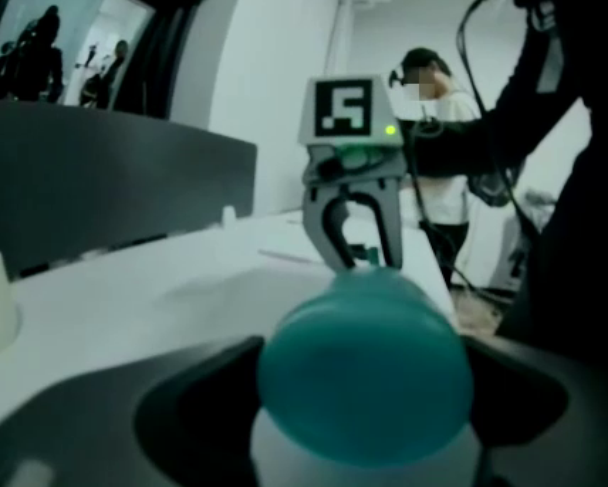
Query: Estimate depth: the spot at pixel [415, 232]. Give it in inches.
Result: 31.3 in, roughly.
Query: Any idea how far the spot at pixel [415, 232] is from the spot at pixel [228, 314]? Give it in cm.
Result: It's about 78.0 cm.
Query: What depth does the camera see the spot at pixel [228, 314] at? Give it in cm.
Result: Around 25.4 cm.
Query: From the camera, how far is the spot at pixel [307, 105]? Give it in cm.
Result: I'd estimate 17.1 cm.
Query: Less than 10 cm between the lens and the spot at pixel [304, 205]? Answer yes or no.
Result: no
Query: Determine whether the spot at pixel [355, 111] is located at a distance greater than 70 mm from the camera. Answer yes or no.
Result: yes
